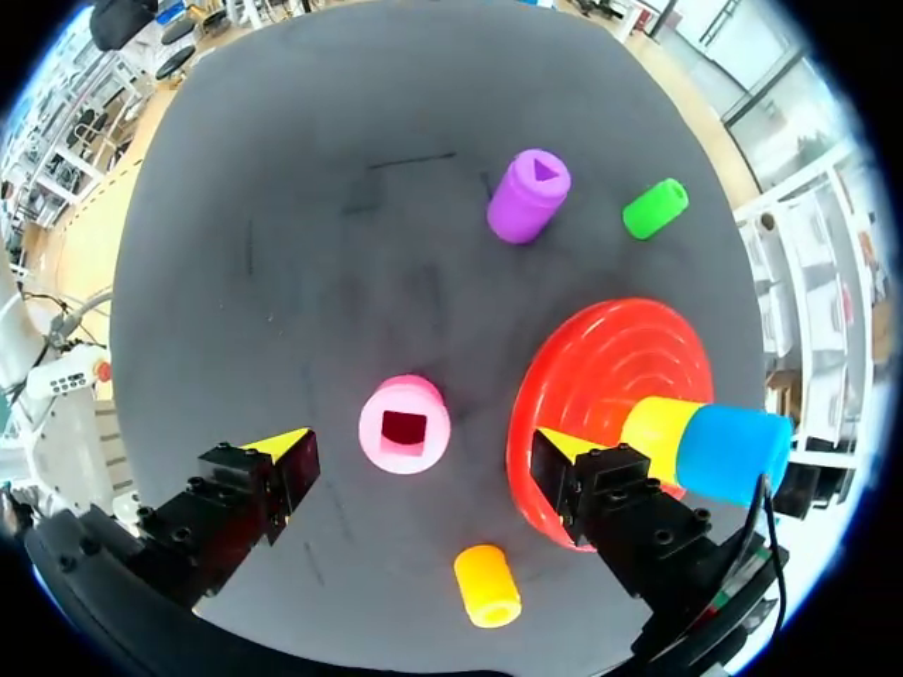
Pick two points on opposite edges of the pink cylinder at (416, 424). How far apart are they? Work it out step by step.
Physical size ≈ 3.5 cm
Edge pixels: (359, 424), (449, 424)
Size in the image = 449 − 359 = 90 px
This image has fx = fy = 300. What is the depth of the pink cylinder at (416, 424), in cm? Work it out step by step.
Depth = focal length × physical size / size in the image = 300 × 3.5 / 90 = 11.7 cm
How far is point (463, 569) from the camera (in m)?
0.133
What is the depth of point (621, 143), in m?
0.186
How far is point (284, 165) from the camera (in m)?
0.171
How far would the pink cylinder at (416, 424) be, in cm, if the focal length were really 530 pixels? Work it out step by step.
Depth = focal length × physical size / size in the image = 530 × 3.5 / 90 = 20.6 cm
